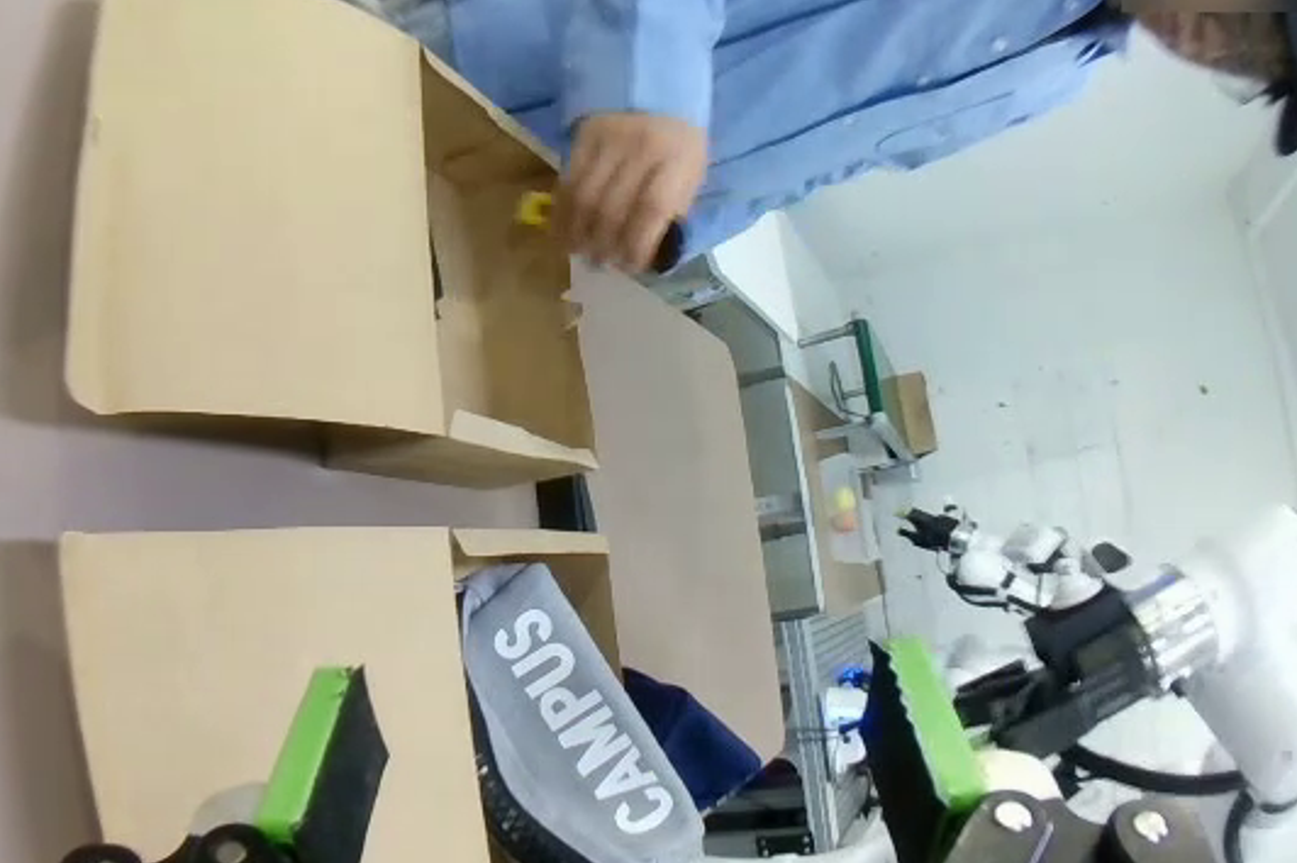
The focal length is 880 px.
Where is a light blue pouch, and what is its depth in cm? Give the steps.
Position in the image: (574, 722)
Edge pixels: (497, 771), (626, 691)
Size in pixels = √((626 - 497)² + (771 - 691)²) = 152 px
Real size ≈ 9.1 cm
Distance from the camera = focal length × real size / size in pixels = 880 × 9.1 / 152 = 52.7 cm
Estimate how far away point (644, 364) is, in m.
0.94
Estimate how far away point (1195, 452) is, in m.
3.30
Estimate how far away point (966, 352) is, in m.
3.76
